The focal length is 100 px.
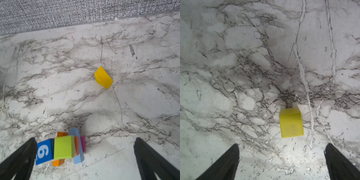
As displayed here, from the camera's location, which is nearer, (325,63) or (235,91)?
(325,63)

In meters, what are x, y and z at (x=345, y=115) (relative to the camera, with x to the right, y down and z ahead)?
(0.118, 0.037, 0.143)

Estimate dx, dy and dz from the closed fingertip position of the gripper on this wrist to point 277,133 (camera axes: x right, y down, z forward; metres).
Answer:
(0.003, 0.014, 0.071)

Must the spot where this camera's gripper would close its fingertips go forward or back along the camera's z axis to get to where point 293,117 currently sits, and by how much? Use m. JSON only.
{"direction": "forward", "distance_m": 0.036}

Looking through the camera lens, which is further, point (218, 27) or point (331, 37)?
point (218, 27)

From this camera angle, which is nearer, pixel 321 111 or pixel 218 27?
pixel 321 111

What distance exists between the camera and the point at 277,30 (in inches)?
6.15

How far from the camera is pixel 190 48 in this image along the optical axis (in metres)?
0.181

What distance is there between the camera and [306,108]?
0.503ft

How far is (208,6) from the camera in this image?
0.567ft

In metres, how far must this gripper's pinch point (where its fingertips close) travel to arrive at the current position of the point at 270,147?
0.082

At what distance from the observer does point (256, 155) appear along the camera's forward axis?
0.170m

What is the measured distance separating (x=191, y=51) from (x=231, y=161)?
17.7 cm

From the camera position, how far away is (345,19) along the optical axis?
0.455 feet

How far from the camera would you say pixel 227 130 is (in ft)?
0.580

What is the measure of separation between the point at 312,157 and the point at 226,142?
145 millimetres

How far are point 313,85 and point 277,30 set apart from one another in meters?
0.097

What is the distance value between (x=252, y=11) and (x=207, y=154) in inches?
9.14

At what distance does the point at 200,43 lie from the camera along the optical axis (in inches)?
7.01

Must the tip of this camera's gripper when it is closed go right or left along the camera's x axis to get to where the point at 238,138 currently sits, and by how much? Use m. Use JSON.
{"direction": "left", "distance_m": 0.062}

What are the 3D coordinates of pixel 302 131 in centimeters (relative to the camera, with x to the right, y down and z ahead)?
(4.3, 5.1, 12.7)

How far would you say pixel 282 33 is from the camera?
15.5 cm

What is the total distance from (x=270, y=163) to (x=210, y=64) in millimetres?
182

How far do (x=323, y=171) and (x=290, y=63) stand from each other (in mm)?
172

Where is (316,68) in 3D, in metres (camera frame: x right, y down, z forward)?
(0.072, -0.031, 0.148)
